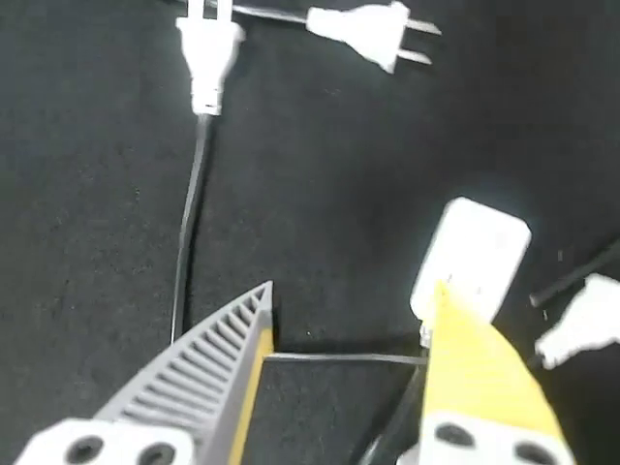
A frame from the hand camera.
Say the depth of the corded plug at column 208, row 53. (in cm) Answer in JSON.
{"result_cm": 18.9}
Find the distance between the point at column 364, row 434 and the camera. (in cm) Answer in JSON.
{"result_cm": 18.6}
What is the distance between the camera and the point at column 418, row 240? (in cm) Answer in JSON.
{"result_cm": 18.9}
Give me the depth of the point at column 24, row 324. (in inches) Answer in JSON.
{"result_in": 7.7}
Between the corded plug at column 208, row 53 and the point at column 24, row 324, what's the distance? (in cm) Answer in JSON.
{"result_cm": 14.4}
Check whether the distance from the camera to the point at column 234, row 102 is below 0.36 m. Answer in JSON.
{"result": true}
